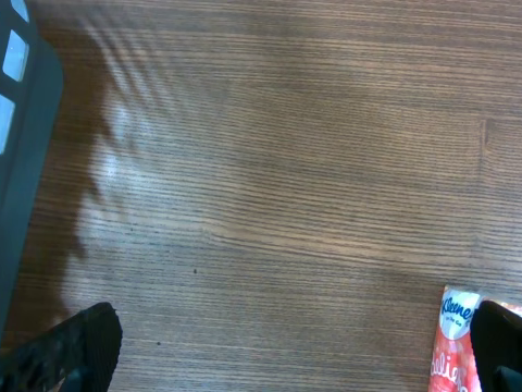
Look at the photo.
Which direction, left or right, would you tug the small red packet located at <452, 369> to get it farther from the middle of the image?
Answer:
right
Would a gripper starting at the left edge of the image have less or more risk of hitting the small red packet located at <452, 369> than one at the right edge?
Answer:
less
